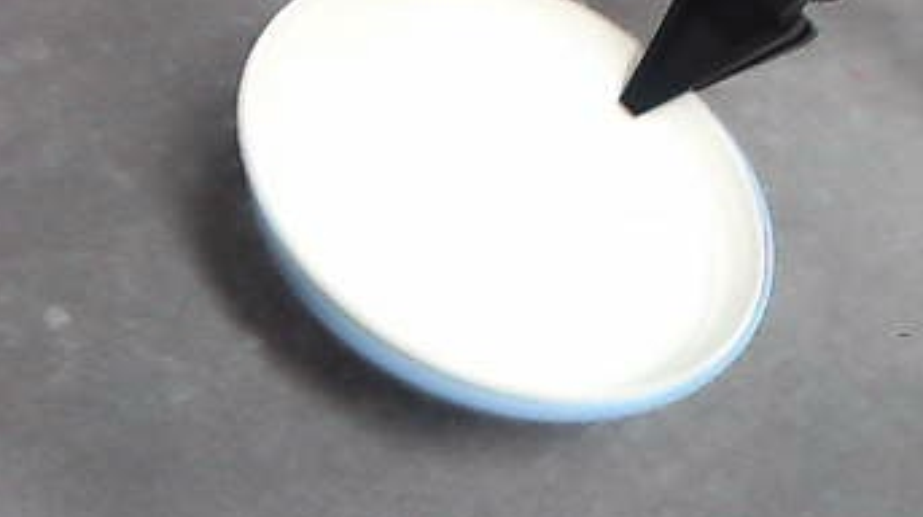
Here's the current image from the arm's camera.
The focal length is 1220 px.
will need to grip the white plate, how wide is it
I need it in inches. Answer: approx. 8.5 in
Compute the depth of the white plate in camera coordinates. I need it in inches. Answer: approx. 19.2 in
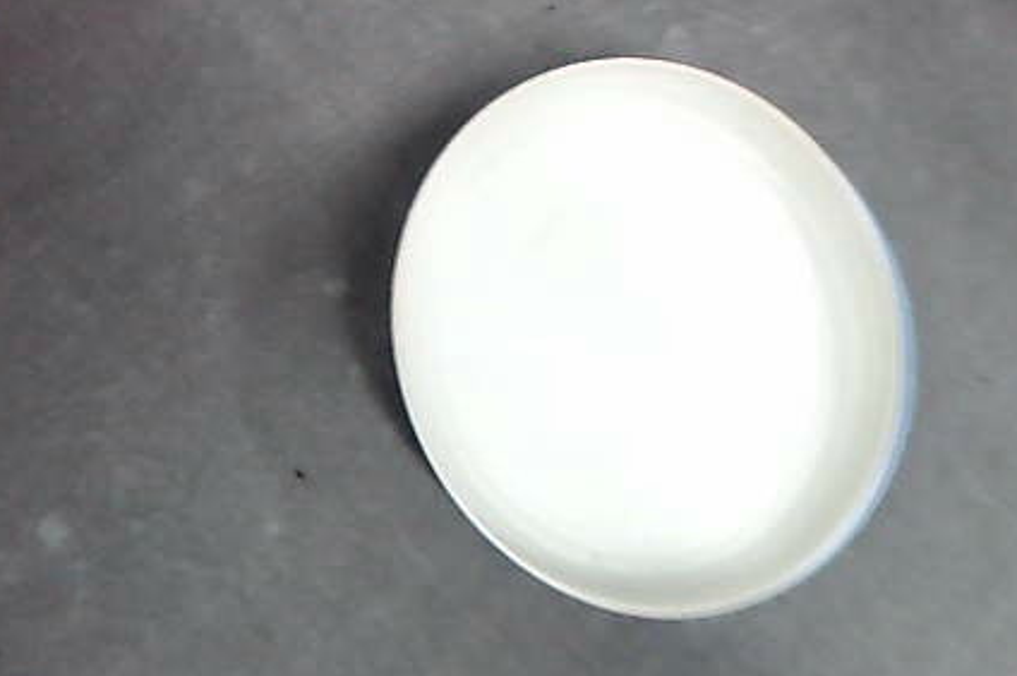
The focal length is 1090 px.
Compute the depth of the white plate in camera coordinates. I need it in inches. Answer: approx. 16.3 in
